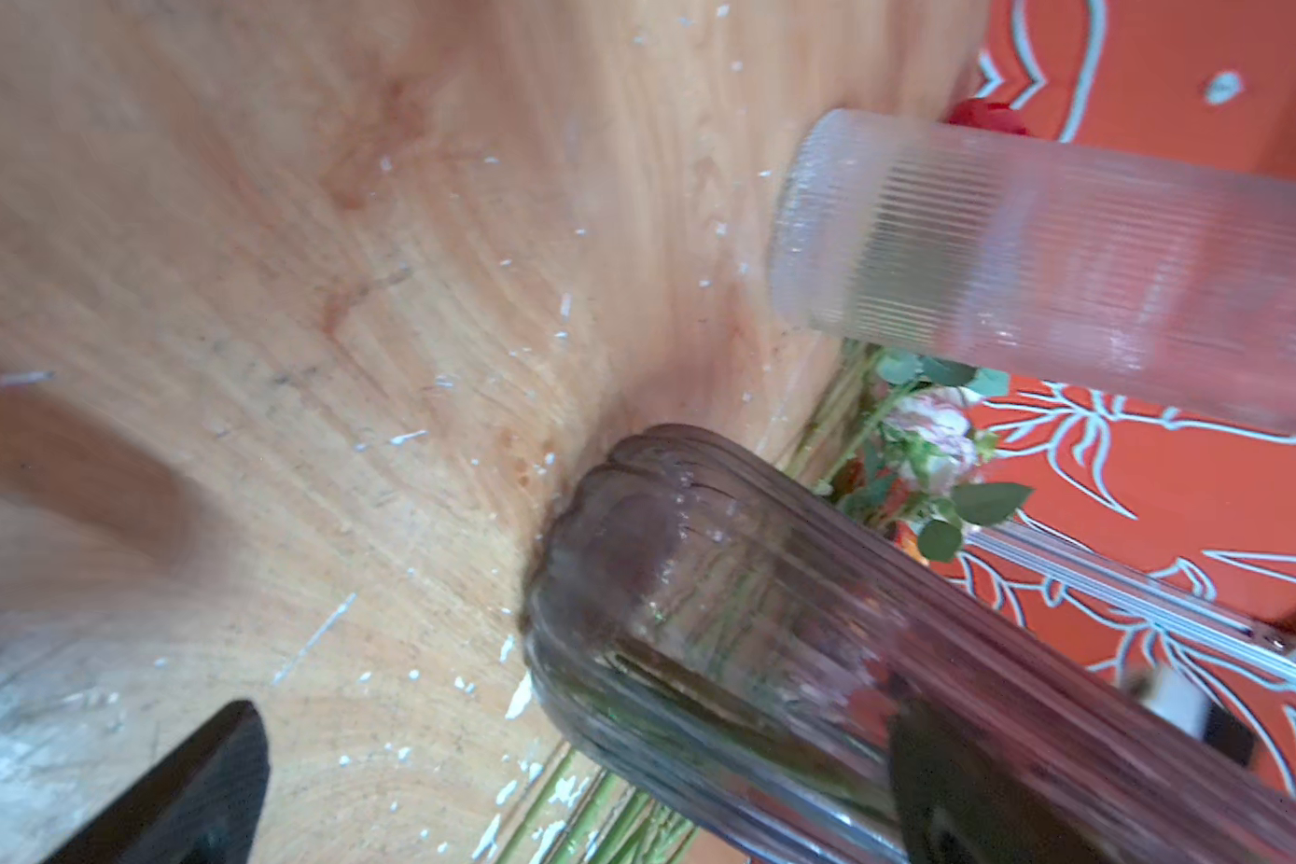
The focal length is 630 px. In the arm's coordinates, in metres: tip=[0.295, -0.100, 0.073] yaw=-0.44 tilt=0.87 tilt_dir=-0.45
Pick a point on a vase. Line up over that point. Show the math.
Vase: pixel (729, 609)
Spot straight below the gripper: (334, 542)
Error right in the picture ≈ 0.071 m
Error up in the picture ≈ -0.036 m
Picture right, in the arm's axes = (cos(yaw), sin(yaw)) = (cos(-0.44), sin(-0.44)) = (0.905, -0.426)
Picture up, in the arm's axes = (-sin(yaw), cos(yaw)) = (0.426, 0.905)
Move = error right × picture right + error up × picture up = 0.071 × (0.905, -0.426) + (-0.036) × (0.426, 0.905) = (0.049, -0.063) m
Target = tip + move = (0.295, -0.100) + (0.049, -0.063) = (0.344, -0.163) m
Length of the move = √(0.049² + (-0.063)²) = 0.080 m
Lined up already (within 0.02 m)? 0.080 ≥ 0.02, so no
